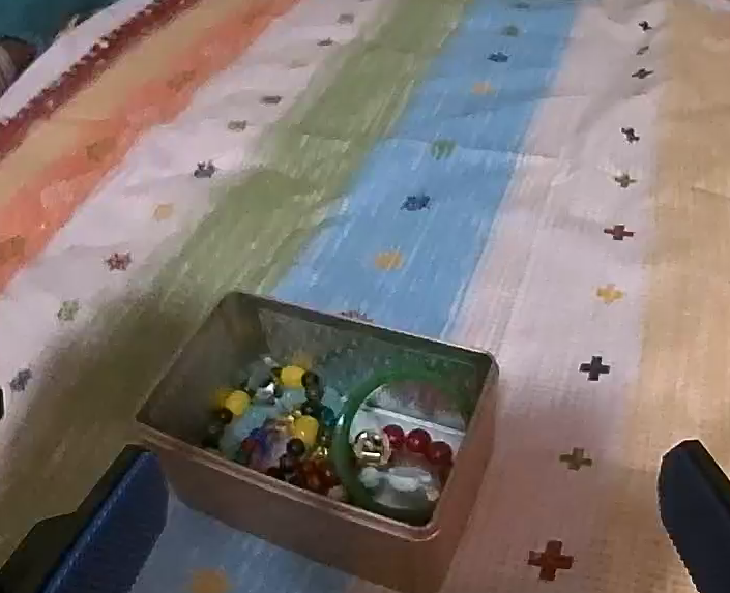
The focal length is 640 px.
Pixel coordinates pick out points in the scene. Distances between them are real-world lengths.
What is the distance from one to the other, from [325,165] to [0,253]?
0.283m

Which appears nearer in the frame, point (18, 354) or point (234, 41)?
point (18, 354)

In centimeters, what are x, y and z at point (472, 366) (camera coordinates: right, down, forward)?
(4.7, 3.1, 27.6)

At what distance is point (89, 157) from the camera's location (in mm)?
550

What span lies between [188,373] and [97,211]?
10.06 inches

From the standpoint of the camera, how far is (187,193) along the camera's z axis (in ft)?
1.611

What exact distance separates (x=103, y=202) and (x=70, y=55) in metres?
0.378

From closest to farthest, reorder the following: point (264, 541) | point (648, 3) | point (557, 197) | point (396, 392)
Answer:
point (264, 541) < point (396, 392) < point (557, 197) < point (648, 3)

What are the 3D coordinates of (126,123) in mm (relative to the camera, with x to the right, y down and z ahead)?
(-238, -169, 587)

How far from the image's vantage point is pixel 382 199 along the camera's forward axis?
0.454 metres

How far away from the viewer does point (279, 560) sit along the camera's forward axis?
0.276 meters

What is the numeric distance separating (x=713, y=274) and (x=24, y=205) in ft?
1.816

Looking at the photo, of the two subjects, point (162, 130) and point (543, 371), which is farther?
point (162, 130)

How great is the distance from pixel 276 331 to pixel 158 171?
0.261 meters

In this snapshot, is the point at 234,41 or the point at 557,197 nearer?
the point at 557,197

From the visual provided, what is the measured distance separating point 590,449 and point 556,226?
167 mm

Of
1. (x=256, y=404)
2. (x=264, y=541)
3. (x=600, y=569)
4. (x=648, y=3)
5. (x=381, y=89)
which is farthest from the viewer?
(x=648, y=3)

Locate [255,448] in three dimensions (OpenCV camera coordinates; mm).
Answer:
(-57, 78, 320)

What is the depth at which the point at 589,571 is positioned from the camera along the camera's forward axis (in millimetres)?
249

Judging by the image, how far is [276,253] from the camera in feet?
1.402

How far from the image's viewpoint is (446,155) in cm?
47.6

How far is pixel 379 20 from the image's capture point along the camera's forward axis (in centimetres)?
66.9

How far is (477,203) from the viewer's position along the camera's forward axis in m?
0.434
